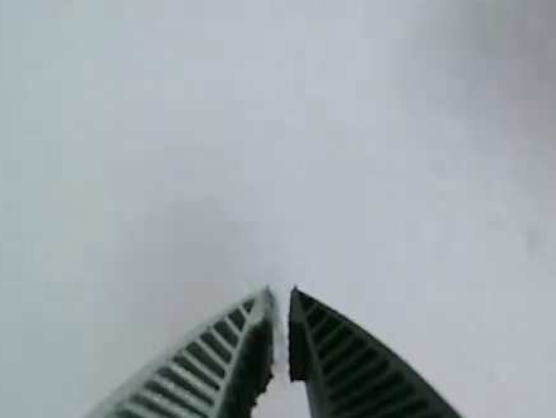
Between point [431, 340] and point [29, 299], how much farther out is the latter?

5.2 in

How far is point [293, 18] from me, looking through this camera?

11.8 in

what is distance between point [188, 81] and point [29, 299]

6.9 in

